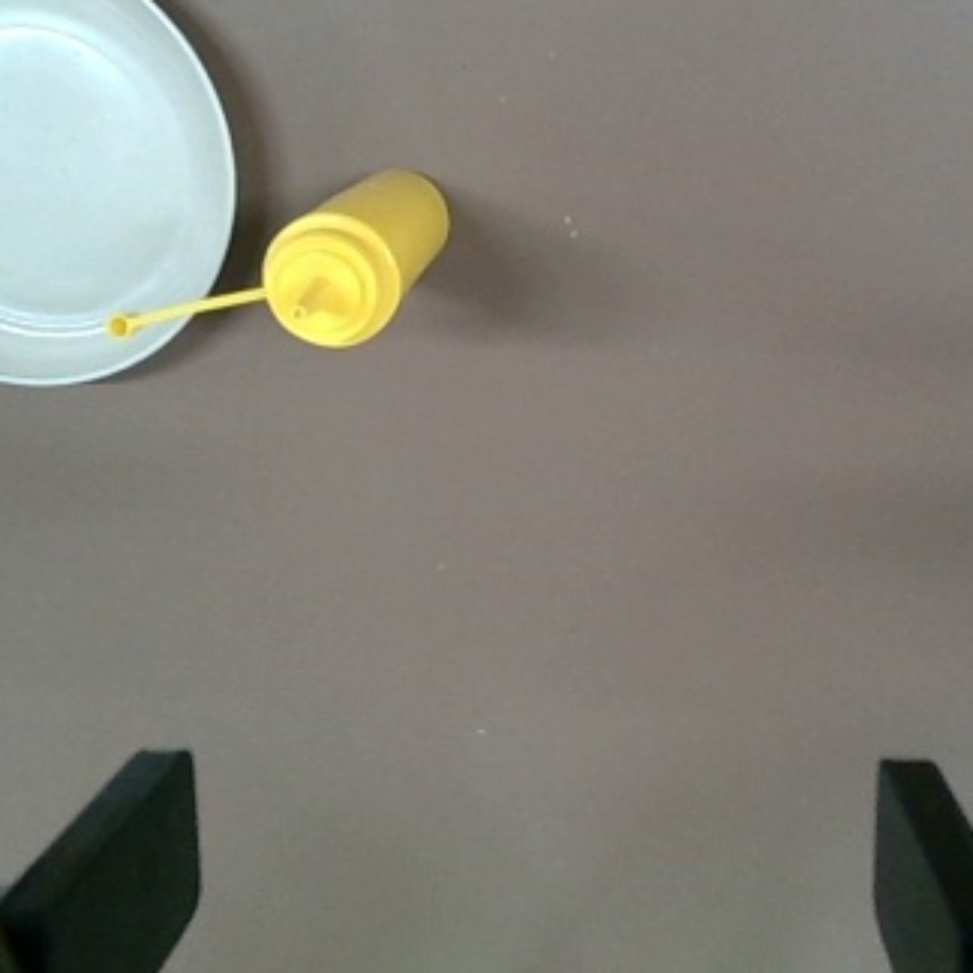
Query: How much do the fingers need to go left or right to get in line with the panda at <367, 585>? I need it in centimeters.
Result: can't see any panda
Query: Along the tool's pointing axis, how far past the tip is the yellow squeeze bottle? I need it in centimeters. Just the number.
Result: 23.7
